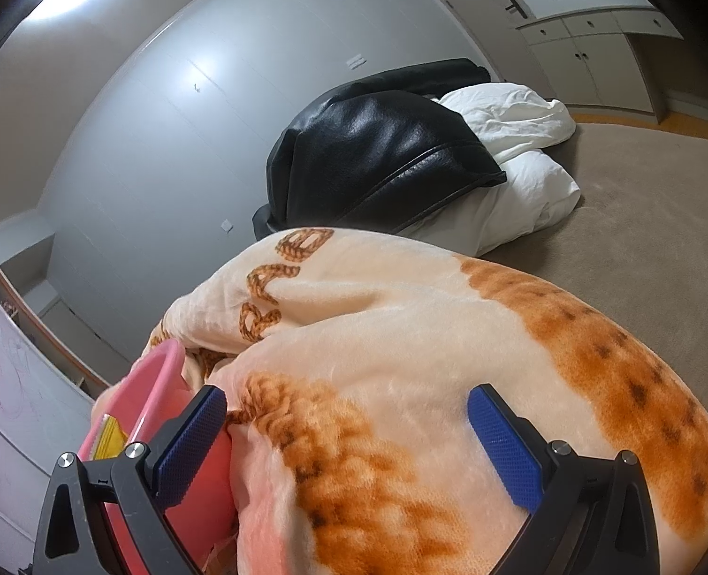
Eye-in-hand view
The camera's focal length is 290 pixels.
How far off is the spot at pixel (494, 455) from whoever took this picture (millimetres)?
86 mm
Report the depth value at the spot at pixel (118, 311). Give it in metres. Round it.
2.89 m
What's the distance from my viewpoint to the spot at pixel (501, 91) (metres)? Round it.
0.51 m
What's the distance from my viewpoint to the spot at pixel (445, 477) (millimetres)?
97 mm
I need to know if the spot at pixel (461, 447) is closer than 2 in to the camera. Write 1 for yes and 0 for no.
0
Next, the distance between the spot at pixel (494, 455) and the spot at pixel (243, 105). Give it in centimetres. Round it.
328 cm
